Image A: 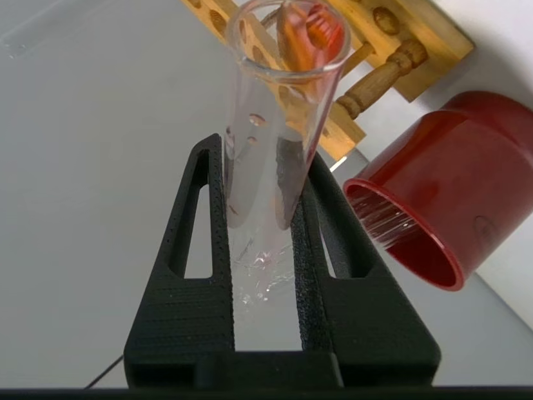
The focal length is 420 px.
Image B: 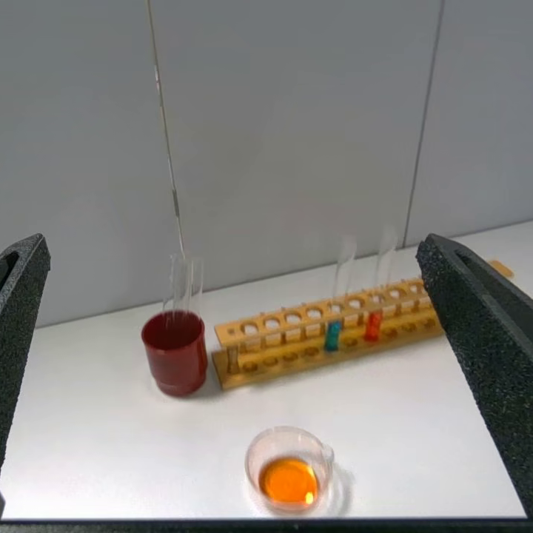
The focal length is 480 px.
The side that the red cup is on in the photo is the left.
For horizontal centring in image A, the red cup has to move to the left.
